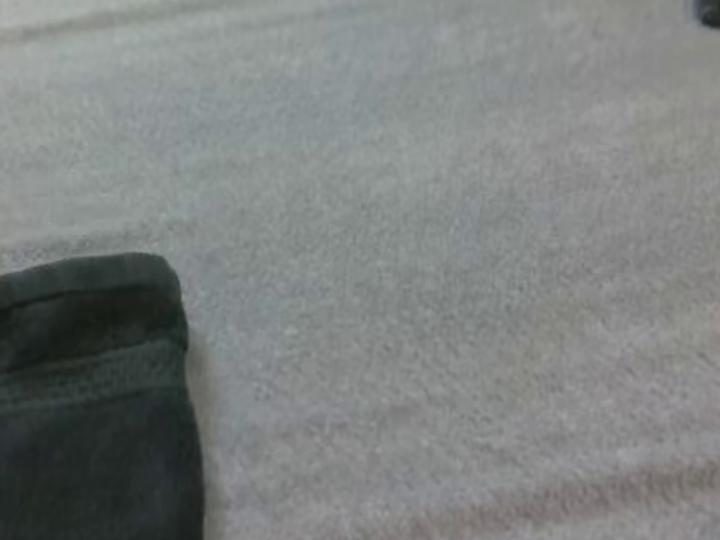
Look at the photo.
Please tell me the depth of the folded towel at 18,425 as seen from the camera. Answer in cm. A rough figure will do. Answer in JSON.
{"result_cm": 40}
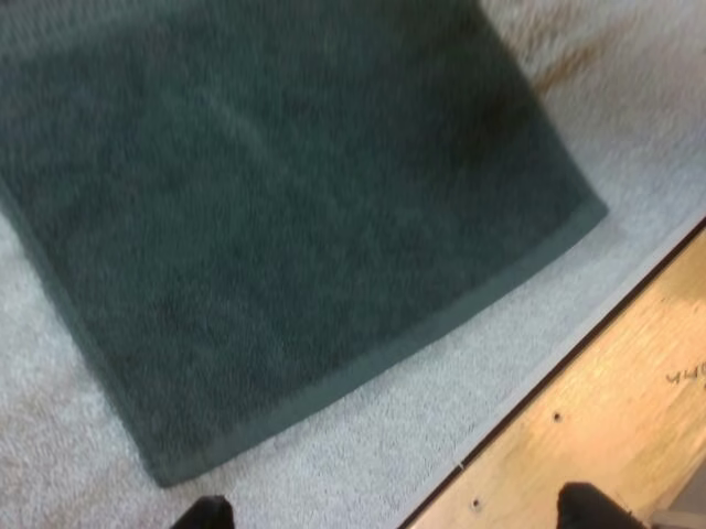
Please tell me the depth of the towel at 275,200 as seen from the camera. Answer in cm. A rough figure will do. Answer in JSON.
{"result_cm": 34}
